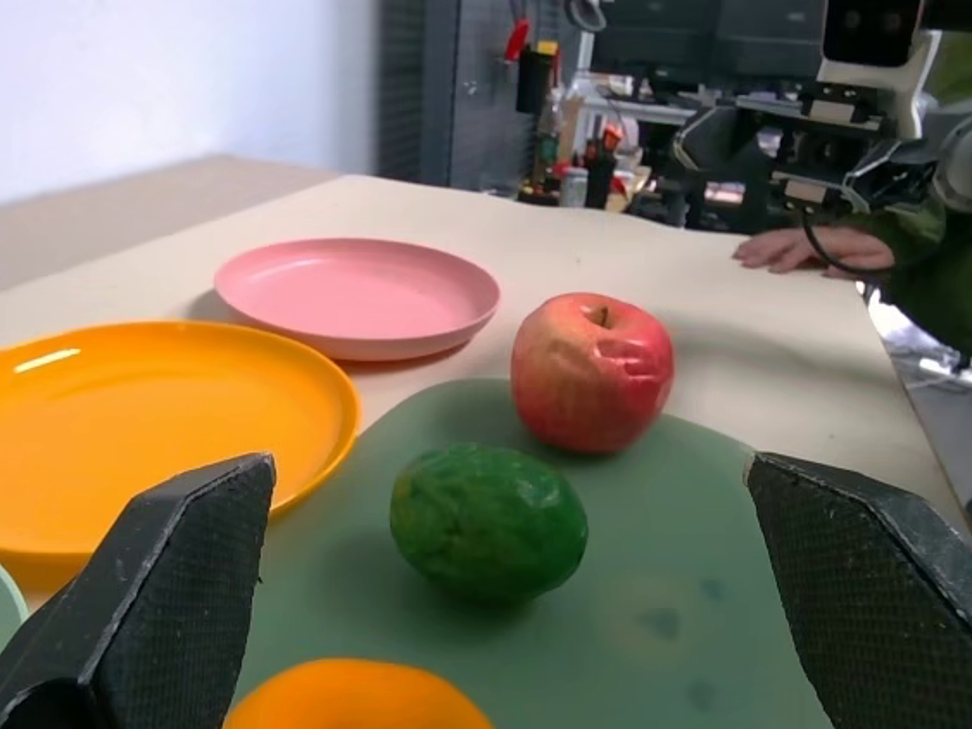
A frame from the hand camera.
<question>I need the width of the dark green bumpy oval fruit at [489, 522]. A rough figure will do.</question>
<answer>6 cm</answer>
